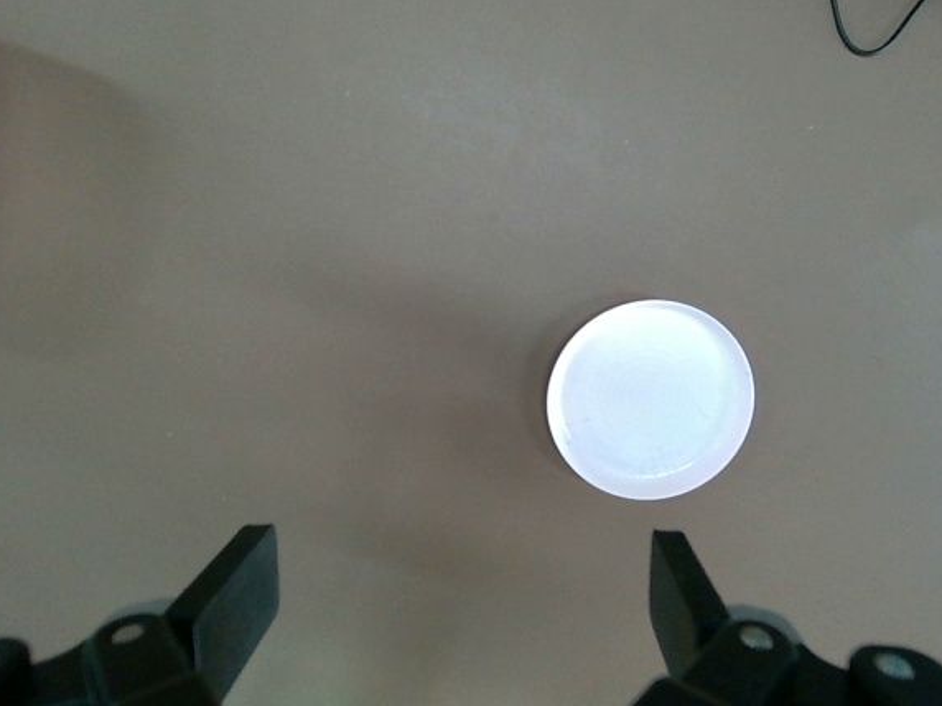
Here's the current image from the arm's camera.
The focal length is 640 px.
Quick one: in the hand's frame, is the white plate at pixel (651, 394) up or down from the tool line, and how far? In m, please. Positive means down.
0.061
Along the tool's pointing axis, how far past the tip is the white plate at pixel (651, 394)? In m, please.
0.410
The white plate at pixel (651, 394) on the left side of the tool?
no
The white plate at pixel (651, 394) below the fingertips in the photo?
no
